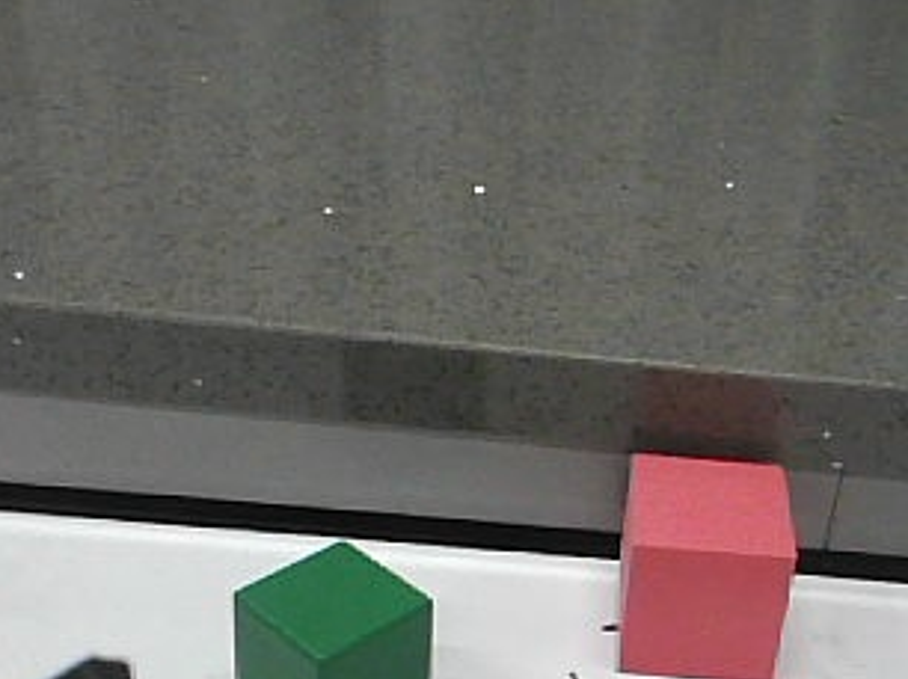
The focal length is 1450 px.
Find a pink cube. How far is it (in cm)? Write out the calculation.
Location: (710, 547)
Opposite edges: (699, 678), (716, 462)
Apparent size = sqrt((716 - 699)^2 + (678 - 462)^2) = 217 px
Real size: about 8.1 cm
Distance = focal length * real size / apparent size = 1450 * 8.1 / 217 = 54.1 cm
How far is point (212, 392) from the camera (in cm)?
56.3
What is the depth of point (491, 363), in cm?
55.3
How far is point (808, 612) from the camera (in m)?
0.583
